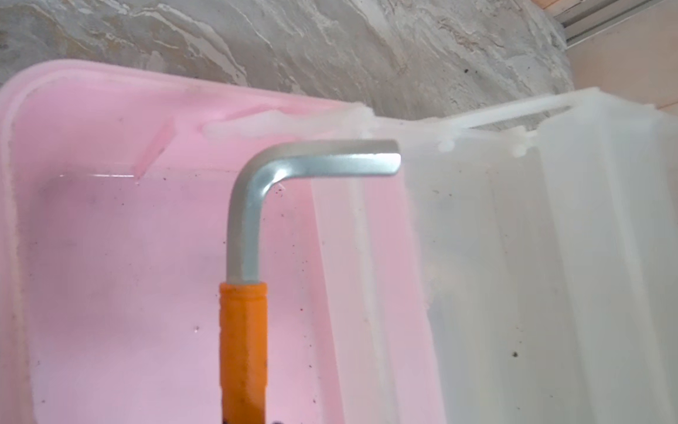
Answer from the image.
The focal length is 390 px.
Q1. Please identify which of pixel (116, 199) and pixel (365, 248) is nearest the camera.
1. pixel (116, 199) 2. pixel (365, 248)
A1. 2

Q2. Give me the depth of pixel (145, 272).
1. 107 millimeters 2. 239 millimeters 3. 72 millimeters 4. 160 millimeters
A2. 4

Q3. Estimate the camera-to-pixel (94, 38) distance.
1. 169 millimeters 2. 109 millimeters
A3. 1

